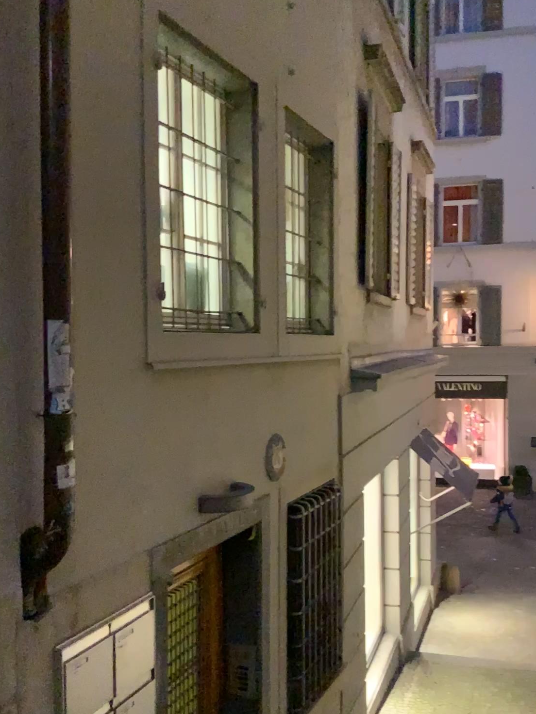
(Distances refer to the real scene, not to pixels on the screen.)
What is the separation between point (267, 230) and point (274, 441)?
1.26m

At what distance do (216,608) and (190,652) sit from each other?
312 millimetres

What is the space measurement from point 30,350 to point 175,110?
68.7 inches

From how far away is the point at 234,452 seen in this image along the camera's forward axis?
4.11 m

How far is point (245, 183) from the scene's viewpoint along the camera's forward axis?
4420 millimetres

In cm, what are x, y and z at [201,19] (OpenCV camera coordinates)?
(-32, -163, 375)

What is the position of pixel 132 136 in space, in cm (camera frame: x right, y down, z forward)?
(-55, -90, 316)

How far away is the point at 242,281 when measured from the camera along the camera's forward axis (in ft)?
14.4

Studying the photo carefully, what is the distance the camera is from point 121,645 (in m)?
3.09

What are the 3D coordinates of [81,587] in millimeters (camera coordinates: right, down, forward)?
(-701, 866, 2878)

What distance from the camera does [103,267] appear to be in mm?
3024

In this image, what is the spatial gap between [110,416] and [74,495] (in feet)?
1.18

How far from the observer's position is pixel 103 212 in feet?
9.88

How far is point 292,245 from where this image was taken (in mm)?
5013

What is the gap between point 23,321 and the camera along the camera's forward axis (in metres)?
2.55

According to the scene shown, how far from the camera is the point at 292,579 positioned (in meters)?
4.89
